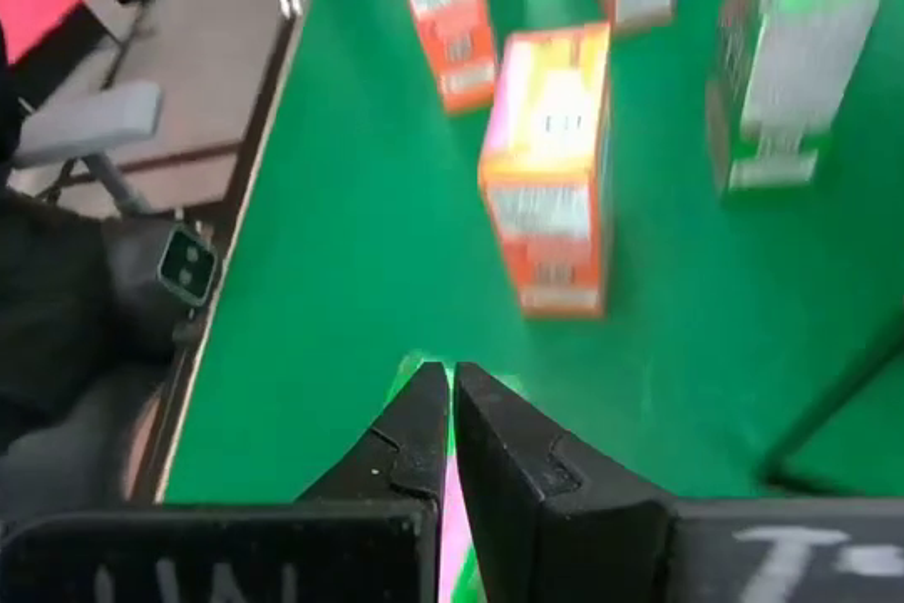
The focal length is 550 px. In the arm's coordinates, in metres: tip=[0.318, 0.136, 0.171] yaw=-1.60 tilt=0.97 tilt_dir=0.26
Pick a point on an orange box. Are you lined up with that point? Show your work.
Orange box: pixel (548, 168)
Spot straight below the gripper: (573, 523)
Error right in the picture ≈ 0.022 m (measured in the arm's xy plane; from this camera angle, the point appears left of the landing spot)
Error up in the picture ≈ 0.099 m
Picture right, in the arm's axes = (cos(yaw), sin(yaw)) = (cos(-1.60), sin(-1.60)) = (-0.029, -1.000)
Picture up, in the arm's axes = (-sin(yaw), cos(yaw)) = (1.000, -0.029)
Move = error right × picture right + error up × picture up = 0.022 × (-0.029, -1.000) + 0.099 × (1.000, -0.029) = (0.098, -0.025) m
Target = tip + move = (0.318, 0.136) + (0.098, -0.025) = (0.416, 0.111) m
Distance to move = √(0.098² + (-0.025)²) = 0.101 m
Lined up (within 0.02 m)? 0.101 ≥ 0.02, so no
